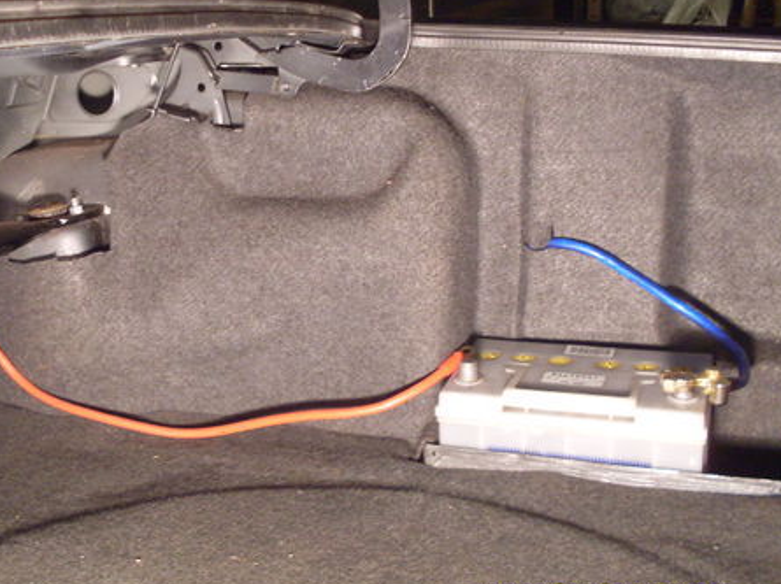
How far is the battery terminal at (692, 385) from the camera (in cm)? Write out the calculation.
Edge pixels: (660, 381), (730, 388)
Actual size ≈ 7.6 cm
Size in pixels = √((730 − 660)² + (388 − 381)²) = 70 px
Focal length ≈ 1230 px
Depth = focal length × actual size / size in pixels = 1230 × 7.6 / 70 = 133.5 cm
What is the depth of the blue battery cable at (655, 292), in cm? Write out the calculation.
Edge pixels: (552, 236), (750, 373)
Actual size ≈ 27.6 cm
Size in pixels = √((750 − 552)² + (373 − 236)²) = 241 px
Depth = focal length × actual size / size in pixels = 1230 × 27.6 / 241 = 140.9 cm
